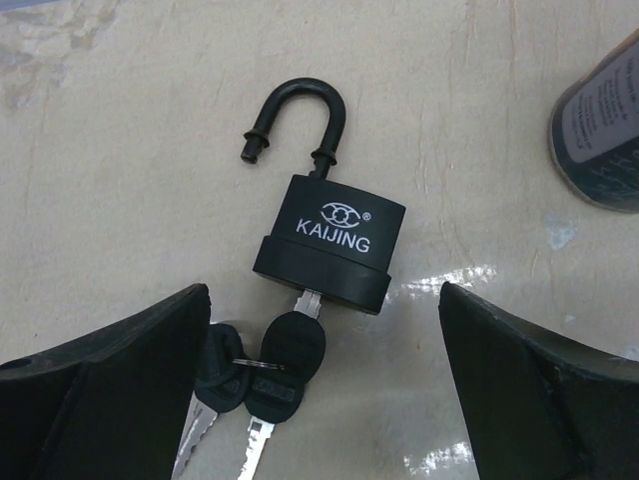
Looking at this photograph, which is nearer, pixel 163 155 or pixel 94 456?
pixel 94 456

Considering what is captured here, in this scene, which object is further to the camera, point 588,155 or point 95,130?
point 95,130

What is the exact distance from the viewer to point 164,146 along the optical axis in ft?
0.64

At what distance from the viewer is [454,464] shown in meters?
0.17

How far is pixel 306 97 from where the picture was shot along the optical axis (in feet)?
0.66

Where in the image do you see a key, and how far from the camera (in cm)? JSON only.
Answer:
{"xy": [295, 345], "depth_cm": 16.4}

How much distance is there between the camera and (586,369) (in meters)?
0.07

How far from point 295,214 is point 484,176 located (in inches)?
3.87

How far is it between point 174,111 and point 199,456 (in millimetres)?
165

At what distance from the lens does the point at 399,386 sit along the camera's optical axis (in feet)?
0.59

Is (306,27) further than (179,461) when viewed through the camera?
Yes

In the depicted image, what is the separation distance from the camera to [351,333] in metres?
0.18

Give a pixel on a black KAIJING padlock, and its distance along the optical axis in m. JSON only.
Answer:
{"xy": [329, 245], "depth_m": 0.160}

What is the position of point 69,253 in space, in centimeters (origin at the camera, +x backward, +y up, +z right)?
(-18.7, -0.4, -12.4)

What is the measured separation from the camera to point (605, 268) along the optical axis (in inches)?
7.41

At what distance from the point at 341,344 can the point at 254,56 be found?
0.498 ft

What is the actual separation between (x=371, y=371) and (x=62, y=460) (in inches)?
5.21

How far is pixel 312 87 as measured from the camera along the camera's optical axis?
0.19 m

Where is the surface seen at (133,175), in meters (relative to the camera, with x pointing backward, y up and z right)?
(-0.193, 0.035, -0.096)
